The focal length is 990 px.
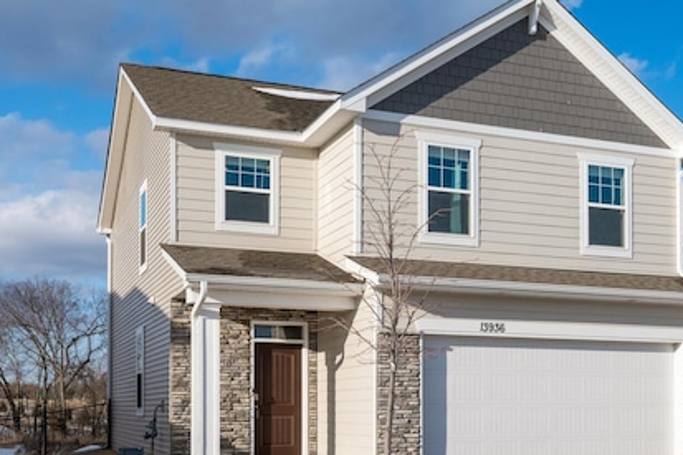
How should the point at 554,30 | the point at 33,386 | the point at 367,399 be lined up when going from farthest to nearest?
the point at 33,386 > the point at 554,30 > the point at 367,399

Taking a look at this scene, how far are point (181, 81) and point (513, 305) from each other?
7907mm

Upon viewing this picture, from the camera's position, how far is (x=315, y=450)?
16710 mm

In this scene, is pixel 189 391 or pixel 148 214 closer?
pixel 189 391

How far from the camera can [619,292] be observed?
15.7 meters

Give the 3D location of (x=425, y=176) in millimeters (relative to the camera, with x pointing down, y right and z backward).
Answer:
(-828, 1363, -16029)

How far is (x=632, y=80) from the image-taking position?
17.3m

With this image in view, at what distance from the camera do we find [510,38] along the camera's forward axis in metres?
17.0

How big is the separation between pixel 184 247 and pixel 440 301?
170 inches

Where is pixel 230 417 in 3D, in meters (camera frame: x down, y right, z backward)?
(3.03, -1.76, -15.86)

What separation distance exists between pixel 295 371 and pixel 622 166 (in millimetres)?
6759

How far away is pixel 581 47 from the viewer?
1737cm

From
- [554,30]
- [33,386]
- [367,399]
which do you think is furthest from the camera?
[33,386]

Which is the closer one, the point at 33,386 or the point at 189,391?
the point at 189,391

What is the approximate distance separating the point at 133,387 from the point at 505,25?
34.3ft

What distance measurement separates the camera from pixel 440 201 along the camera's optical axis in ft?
53.0

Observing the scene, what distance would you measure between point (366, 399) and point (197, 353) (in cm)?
258

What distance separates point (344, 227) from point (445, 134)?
7.40ft

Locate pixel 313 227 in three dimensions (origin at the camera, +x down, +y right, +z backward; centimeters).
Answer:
(0, -48, -1730)

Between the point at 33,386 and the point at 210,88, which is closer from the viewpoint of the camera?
the point at 210,88

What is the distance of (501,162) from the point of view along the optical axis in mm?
16505

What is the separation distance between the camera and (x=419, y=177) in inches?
629

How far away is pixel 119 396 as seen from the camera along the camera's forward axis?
22.7 meters
